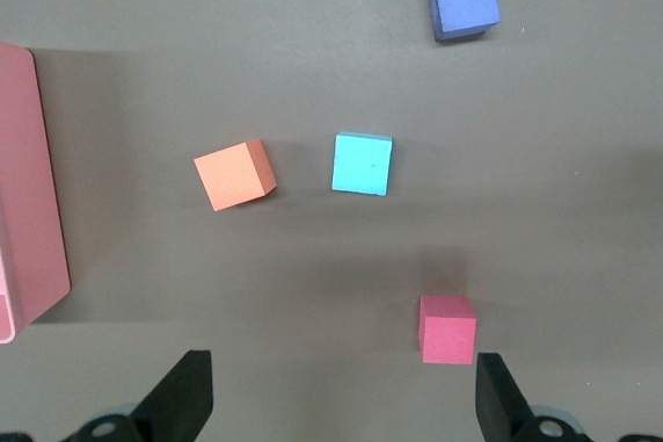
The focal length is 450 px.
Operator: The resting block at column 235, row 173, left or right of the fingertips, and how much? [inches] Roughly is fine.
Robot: Roughly 5in to the left for the resting block at column 235, row 173.
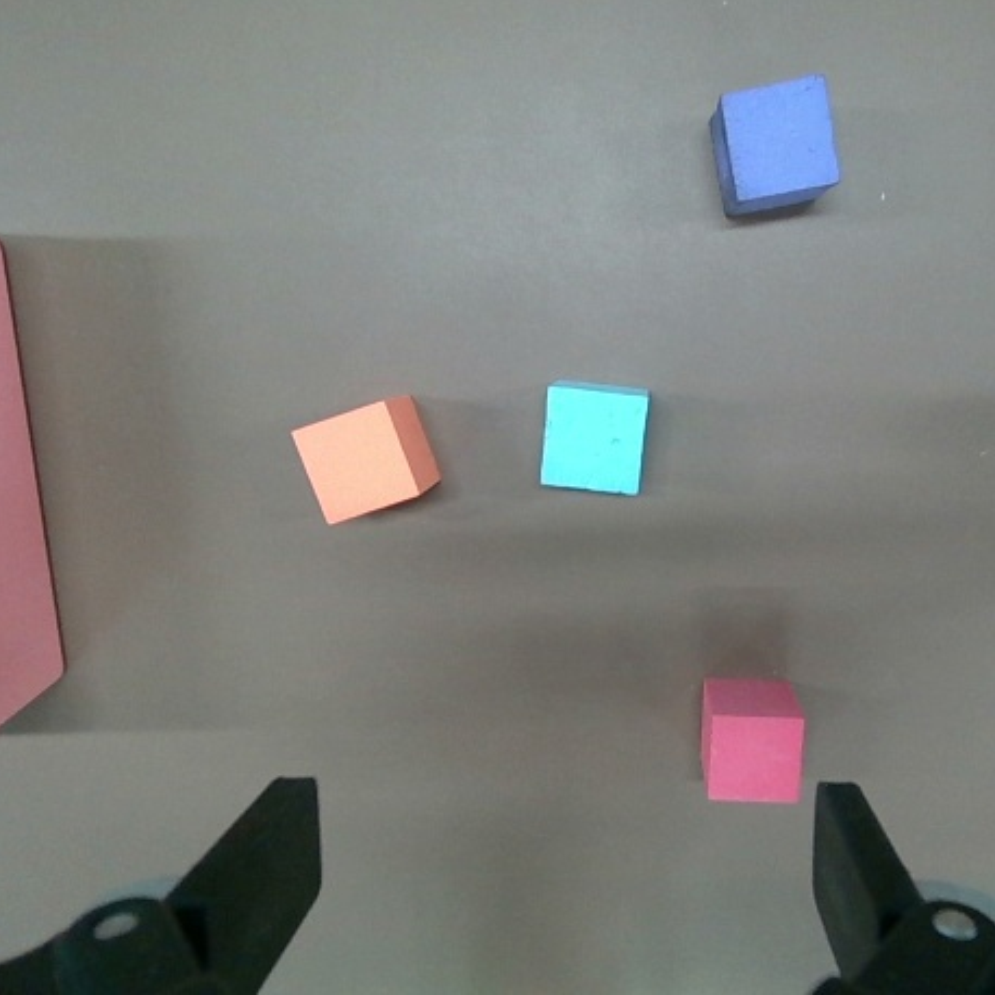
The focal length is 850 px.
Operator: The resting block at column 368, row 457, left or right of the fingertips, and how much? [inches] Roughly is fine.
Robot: Roughly 6in to the left for the resting block at column 368, row 457.
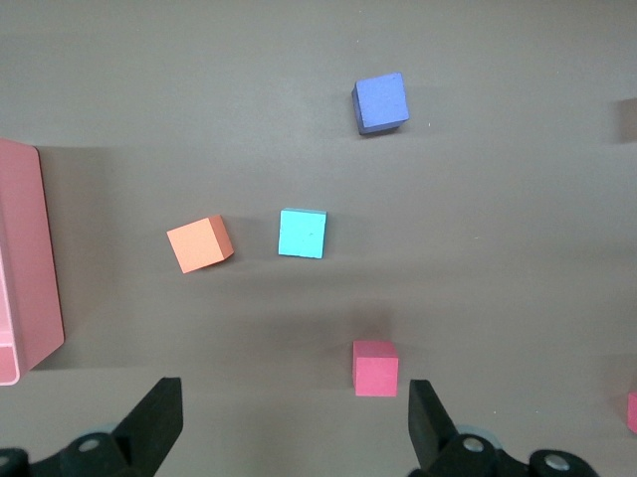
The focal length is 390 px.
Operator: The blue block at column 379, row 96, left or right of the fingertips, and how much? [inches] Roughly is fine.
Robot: Roughly 3in to the right for the blue block at column 379, row 96.
